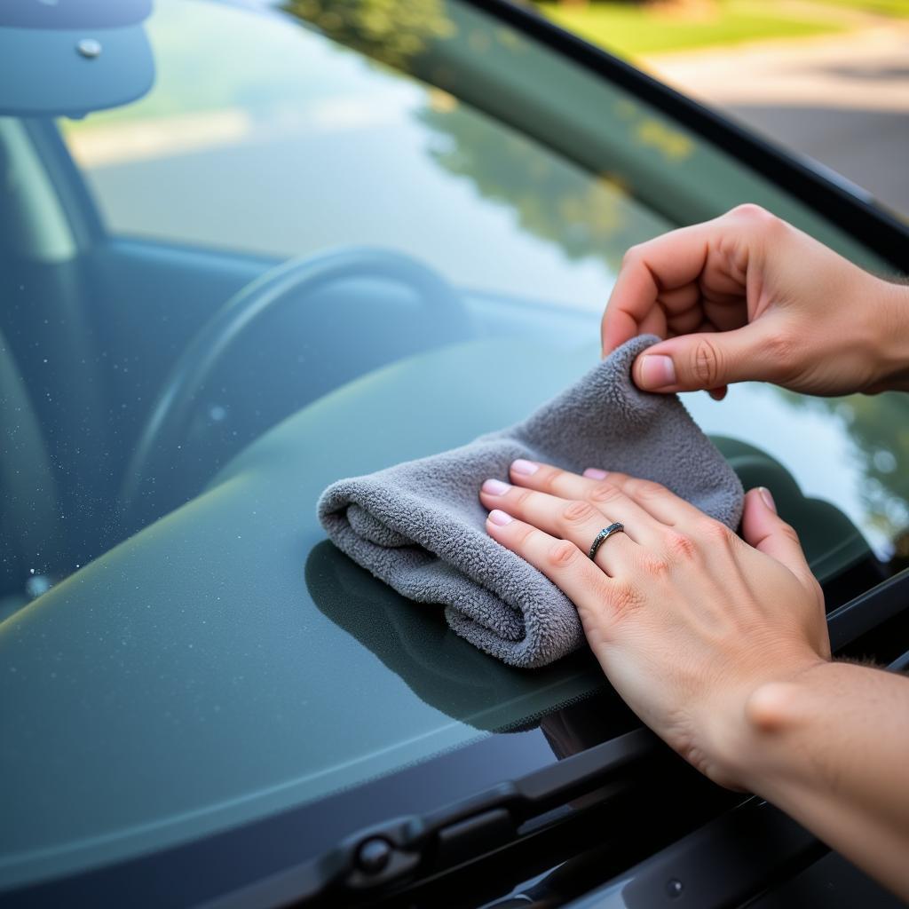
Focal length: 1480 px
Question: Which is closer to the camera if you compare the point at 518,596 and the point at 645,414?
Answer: That would be the point at 518,596.

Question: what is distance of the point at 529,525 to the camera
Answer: Close to 1110 millimetres.

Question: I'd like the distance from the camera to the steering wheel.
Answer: I'd say 1265 millimetres.

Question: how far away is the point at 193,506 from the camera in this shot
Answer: Close to 1112 millimetres.

